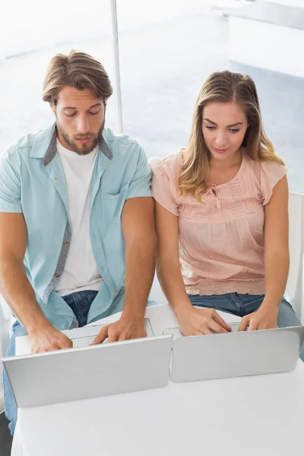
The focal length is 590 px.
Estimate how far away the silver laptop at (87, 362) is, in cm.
118.6
